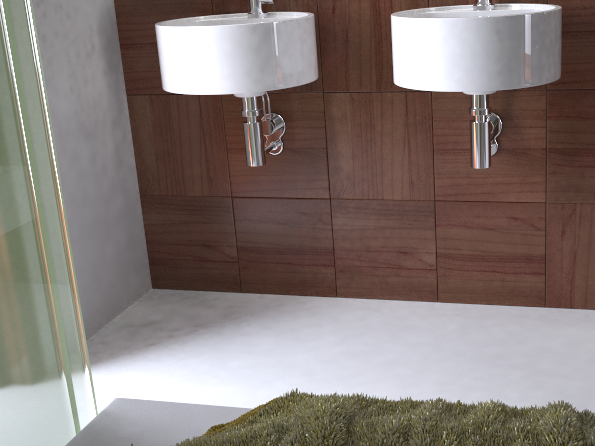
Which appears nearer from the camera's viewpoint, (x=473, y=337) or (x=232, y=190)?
(x=473, y=337)

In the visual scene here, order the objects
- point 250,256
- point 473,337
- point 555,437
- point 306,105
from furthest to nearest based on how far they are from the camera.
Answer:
point 250,256
point 306,105
point 473,337
point 555,437

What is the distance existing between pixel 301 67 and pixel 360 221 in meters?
0.57

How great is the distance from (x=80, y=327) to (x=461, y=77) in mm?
1141

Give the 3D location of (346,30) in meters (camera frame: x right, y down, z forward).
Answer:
(0.14, -0.54, 2.47)

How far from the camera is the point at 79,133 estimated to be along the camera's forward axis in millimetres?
2526

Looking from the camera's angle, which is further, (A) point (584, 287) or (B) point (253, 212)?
(B) point (253, 212)

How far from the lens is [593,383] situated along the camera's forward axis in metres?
2.08

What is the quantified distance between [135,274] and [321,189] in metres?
0.67

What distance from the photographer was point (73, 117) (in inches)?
98.2

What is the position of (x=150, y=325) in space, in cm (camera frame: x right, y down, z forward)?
(-43, 30, 265)

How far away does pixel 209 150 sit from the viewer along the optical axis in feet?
8.94

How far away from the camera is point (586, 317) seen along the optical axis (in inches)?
96.2

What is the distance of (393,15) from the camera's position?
214cm

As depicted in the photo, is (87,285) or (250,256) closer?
(87,285)

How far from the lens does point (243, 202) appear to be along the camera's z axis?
274cm

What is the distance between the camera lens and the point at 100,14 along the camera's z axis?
8.57 ft

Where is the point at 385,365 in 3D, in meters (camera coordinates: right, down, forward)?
(0.23, 0.37, 2.27)

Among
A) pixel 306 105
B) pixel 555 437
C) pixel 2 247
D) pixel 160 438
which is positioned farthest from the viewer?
pixel 306 105

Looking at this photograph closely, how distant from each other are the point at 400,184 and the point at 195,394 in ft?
2.76

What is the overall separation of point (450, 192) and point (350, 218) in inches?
12.4

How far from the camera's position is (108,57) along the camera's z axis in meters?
2.66

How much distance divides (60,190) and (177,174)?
164 cm
